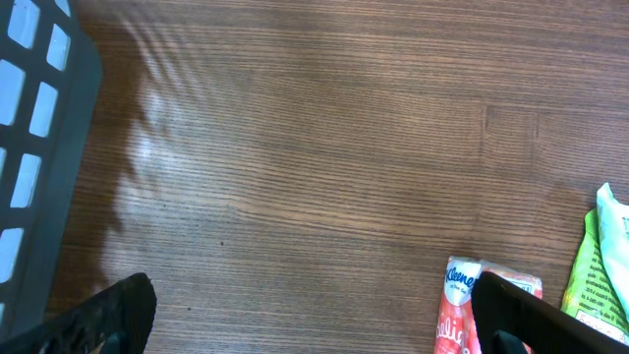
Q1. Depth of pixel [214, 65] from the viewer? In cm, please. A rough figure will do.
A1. about 22 cm

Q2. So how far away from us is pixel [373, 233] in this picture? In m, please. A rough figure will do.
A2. about 0.21 m

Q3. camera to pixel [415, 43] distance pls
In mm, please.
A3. about 228 mm

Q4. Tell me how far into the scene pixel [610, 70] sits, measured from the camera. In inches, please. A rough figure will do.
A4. about 9 in

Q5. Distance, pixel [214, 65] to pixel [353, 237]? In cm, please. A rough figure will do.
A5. about 15 cm

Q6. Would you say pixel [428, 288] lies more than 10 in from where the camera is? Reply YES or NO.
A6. NO

